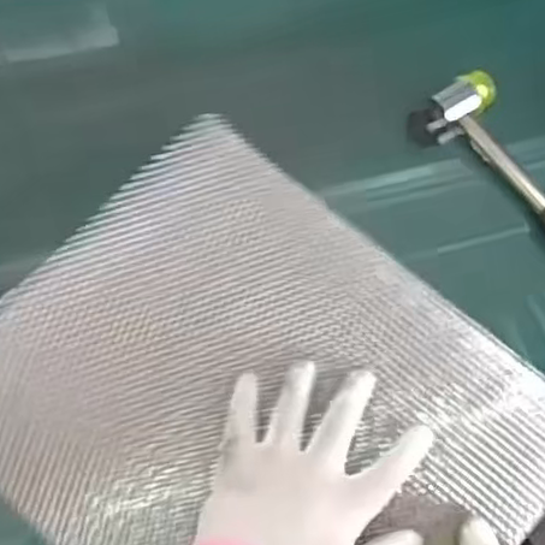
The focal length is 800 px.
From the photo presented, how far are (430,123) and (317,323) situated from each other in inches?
6.24

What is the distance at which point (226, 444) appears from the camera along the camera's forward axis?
459 millimetres

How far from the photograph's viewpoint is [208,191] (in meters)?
0.542

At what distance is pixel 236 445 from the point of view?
0.456 m

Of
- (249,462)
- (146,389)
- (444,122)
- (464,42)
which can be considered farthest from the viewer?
(464,42)

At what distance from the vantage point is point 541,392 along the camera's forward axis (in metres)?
0.491

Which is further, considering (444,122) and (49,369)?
(444,122)

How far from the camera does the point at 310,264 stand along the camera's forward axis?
527mm

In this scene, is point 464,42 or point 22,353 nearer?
point 22,353

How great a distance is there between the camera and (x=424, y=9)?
2.538ft

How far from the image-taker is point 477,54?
2.535 feet

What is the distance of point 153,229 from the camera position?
20.95 inches

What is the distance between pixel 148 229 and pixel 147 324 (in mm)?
64

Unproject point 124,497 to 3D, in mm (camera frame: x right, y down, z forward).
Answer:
(-88, 134, 464)

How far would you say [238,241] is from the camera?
53.5cm

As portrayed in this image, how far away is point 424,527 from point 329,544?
0.065 metres

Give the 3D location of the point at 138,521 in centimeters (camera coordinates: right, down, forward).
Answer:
(-7.9, 14.7, 45.8)

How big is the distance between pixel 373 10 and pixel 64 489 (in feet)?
1.796

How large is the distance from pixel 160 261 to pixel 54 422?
4.88 inches

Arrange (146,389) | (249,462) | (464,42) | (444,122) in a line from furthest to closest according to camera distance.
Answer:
(464,42) → (444,122) → (146,389) → (249,462)

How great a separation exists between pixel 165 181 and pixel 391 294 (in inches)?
6.60

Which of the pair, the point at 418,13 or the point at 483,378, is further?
the point at 418,13

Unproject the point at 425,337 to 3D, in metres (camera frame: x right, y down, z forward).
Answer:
(0.097, 0.042, 0.506)
